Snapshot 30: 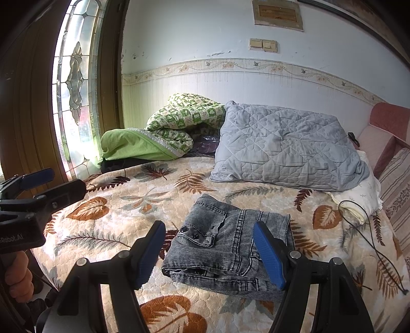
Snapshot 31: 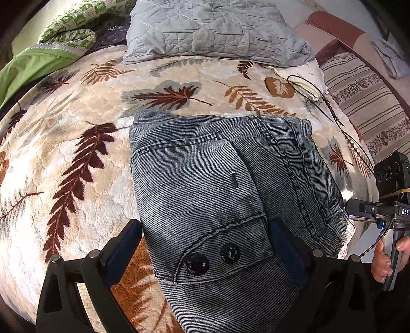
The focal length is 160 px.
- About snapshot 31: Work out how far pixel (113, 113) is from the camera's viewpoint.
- 7.8 inches
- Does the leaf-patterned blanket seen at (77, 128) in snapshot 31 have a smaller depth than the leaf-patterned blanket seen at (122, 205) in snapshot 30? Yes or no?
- yes
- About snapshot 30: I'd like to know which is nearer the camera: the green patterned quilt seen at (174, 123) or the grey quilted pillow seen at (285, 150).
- the grey quilted pillow
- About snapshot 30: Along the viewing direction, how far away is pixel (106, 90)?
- 32.6 inches
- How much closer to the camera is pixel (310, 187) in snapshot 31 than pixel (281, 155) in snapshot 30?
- 14.5 inches
